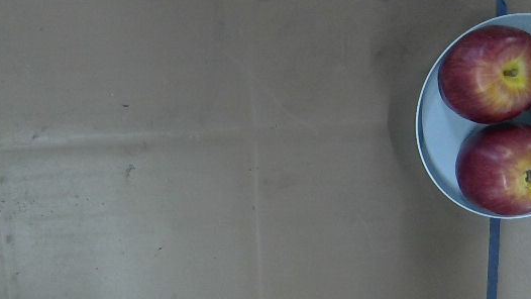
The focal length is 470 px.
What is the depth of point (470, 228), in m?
0.456
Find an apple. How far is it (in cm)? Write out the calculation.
Position in the image: (492, 70)
Edge pixels: (490, 25), (490, 123)
Apparent size = 123 - 25 = 98 px
Actual size ≈ 7.9 cm
Depth = focal length · actual size / apparent size = 470 · 7.9 / 98 = 37.9 cm
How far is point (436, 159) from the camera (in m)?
0.440
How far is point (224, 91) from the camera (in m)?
0.439
